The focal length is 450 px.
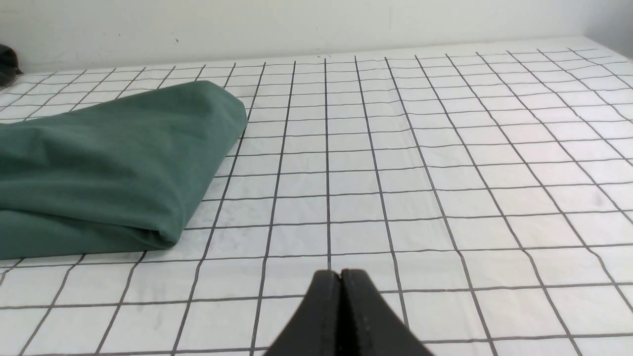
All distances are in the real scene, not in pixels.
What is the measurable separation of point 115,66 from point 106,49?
0.099 ft

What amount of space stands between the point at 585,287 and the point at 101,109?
0.451 metres

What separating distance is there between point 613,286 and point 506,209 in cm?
9.7

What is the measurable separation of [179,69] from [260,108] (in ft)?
0.734

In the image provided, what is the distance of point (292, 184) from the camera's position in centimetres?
42.1

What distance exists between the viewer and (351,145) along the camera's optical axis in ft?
1.574

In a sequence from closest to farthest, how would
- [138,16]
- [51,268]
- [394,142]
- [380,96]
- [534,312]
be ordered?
[534,312], [51,268], [394,142], [380,96], [138,16]

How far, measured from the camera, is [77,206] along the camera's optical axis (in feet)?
1.108

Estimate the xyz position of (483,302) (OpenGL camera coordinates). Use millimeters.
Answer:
(103, -76, -293)

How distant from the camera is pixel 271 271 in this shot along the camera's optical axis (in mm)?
328

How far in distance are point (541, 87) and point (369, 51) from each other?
28.2cm

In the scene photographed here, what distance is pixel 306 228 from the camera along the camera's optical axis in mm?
366

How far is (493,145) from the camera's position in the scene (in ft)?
1.538

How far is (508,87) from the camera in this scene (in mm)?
597

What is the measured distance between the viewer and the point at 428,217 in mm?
369

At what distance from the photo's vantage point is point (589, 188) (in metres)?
0.396

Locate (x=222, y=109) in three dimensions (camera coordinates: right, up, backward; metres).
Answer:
(-0.103, 0.076, -0.446)

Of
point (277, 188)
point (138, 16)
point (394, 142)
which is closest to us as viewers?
point (277, 188)

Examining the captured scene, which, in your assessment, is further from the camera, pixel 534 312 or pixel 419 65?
pixel 419 65

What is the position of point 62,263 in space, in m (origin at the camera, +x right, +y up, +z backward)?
(-0.199, -0.058, -0.341)

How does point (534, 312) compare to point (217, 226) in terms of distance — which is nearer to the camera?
point (534, 312)

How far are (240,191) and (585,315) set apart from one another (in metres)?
0.285

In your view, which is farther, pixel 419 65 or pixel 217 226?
pixel 419 65
